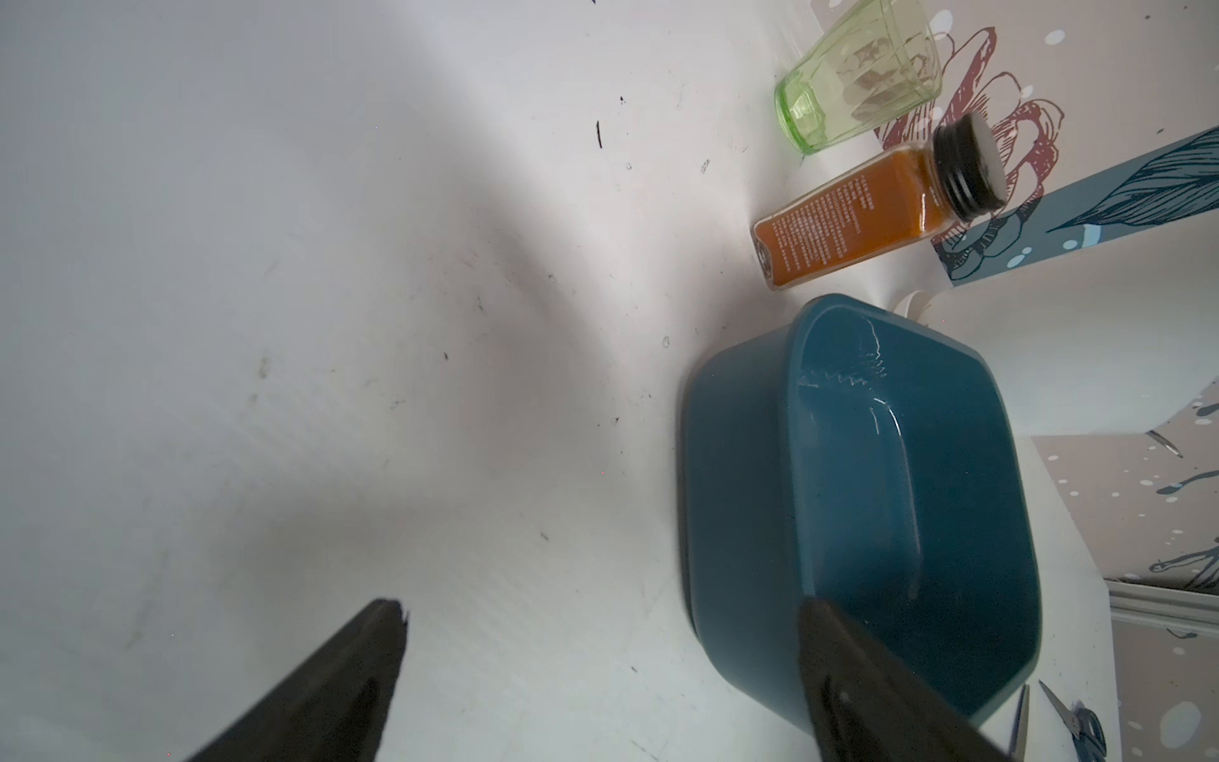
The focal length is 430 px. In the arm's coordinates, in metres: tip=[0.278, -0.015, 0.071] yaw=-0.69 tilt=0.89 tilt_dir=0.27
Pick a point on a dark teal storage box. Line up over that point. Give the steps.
Dark teal storage box: at (857, 496)
Spot straight below the gripper: (497, 568)
Offset right in the picture ≈ 0.220 m
Offset up in the picture ≈ 0.015 m
Picture right, in the arm's axes = (cos(yaw), sin(yaw)) = (cos(-0.69), sin(-0.69)) = (0.771, -0.637)
Picture up, in the arm's axes = (-sin(yaw), cos(yaw)) = (0.637, 0.771)
Move = offset right × picture right + offset up × picture up = 0.220 × (0.771, -0.637) + 0.015 × (0.637, 0.771) = (0.179, -0.129) m
Target = tip + move = (0.278, -0.015) + (0.179, -0.129) = (0.457, -0.144) m
Length of the move = √(0.179² + (-0.129)²) = 0.221 m
Lined up to begin with (within 0.02 m)? 0.221 ≥ 0.02, so no
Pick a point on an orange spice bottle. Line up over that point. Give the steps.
Orange spice bottle: at (937, 181)
Spot straight below the gripper: (497, 568)
Offset right in the picture ≈ 0.159 m
Offset up in the picture ≈ 0.147 m
Picture right, in the arm's axes = (cos(yaw), sin(yaw)) = (cos(-0.69), sin(-0.69)) = (0.771, -0.637)
Picture up, in the arm's axes = (-sin(yaw), cos(yaw)) = (0.637, 0.771)
Move = offset right × picture right + offset up × picture up = 0.159 × (0.771, -0.637) + 0.147 × (0.637, 0.771) = (0.216, 0.012) m
Target = tip + move = (0.278, -0.015) + (0.216, 0.012) = (0.494, -0.003) m
Length of the move = √(0.216² + 0.012²) = 0.216 m
Lined up to begin with (within 0.02 m)? 0.216 ≥ 0.02, so no
